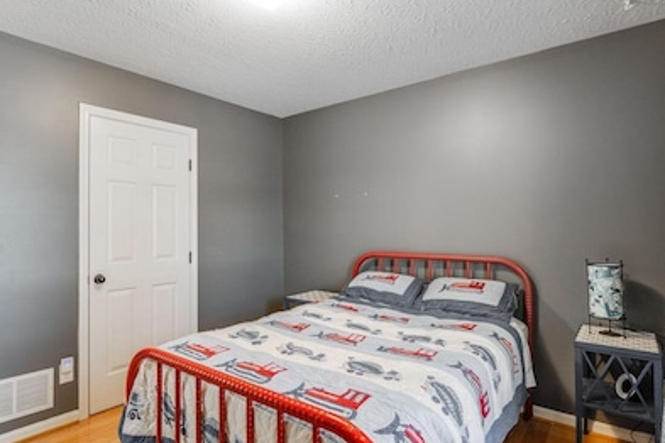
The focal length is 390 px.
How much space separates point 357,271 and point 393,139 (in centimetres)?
120

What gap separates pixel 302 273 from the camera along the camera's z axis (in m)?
4.04

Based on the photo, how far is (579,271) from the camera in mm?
2621

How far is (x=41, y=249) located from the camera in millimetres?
2433

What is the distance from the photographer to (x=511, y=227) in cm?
286

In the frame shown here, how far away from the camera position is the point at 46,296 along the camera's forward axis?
2440 millimetres

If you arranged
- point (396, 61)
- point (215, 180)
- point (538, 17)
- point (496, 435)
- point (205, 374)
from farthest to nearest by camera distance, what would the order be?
point (215, 180)
point (396, 61)
point (538, 17)
point (496, 435)
point (205, 374)

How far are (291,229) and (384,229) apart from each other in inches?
44.2

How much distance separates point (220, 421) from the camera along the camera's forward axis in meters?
1.41

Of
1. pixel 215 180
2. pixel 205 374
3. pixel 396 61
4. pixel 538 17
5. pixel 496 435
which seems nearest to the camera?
pixel 205 374

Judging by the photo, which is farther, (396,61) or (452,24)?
(396,61)

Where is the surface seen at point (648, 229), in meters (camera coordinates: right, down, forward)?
(1.86, 0.05, 2.42)

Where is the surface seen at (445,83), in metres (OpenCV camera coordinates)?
(0.88, -1.08, 3.16)

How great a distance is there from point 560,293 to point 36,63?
3736 mm

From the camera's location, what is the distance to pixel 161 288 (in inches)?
122

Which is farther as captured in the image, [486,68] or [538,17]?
[486,68]

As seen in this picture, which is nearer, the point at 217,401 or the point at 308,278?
the point at 217,401

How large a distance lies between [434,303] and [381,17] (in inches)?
72.8

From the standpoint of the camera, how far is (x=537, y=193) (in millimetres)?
2768

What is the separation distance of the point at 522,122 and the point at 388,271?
1520 millimetres

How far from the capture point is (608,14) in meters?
2.33

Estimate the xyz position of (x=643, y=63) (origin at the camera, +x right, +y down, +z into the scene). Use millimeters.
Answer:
(1839, -934, 2466)

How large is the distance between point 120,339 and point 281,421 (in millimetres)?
2148
